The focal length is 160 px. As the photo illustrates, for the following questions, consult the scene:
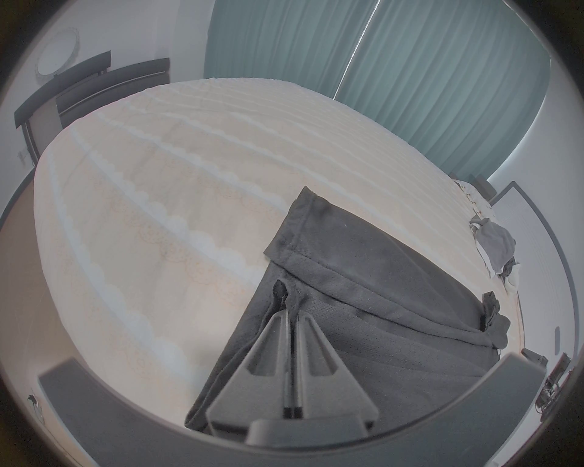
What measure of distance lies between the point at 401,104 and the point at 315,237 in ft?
5.325

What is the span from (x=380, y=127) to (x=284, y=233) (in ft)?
3.390

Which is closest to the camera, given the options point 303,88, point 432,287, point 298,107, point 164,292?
point 164,292

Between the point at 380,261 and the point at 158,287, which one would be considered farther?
the point at 380,261

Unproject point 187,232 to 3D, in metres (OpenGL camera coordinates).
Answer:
(-0.084, 0.001, -0.114)

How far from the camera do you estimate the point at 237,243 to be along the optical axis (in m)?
0.122

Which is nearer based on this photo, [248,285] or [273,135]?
[248,285]

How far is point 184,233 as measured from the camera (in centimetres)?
11.3

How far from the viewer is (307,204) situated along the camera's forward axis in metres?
0.148

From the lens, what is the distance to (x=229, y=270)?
0.108 metres

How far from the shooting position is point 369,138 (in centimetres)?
44.1

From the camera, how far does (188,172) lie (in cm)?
14.7

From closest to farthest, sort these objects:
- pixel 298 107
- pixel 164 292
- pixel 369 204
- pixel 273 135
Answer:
pixel 164 292, pixel 369 204, pixel 273 135, pixel 298 107

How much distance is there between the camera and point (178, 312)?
3.23 inches

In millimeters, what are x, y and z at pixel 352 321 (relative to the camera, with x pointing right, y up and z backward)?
(44, -63, -100)

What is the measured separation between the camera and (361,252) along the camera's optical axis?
0.138 meters

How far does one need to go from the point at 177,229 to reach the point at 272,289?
0.298 ft

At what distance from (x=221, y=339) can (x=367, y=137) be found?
0.606 meters

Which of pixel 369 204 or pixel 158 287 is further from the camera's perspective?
pixel 369 204

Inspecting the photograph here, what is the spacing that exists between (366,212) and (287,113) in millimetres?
337

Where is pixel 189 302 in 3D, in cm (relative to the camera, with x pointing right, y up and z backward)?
(-6.8, -4.6, -8.8)

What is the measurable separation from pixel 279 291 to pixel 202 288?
2.07 inches

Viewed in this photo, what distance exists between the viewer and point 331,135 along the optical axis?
323 millimetres
